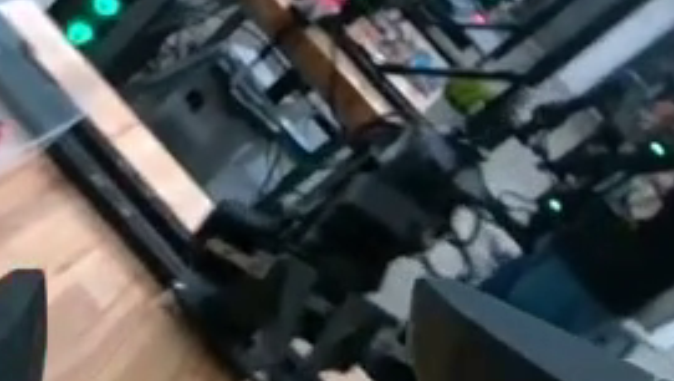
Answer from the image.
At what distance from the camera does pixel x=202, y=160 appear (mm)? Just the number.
2638
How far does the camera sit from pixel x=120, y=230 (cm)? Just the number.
73.3
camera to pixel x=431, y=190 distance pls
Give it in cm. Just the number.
57.6
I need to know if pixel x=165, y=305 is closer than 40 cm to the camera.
no
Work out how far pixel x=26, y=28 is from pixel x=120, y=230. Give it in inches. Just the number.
10.0
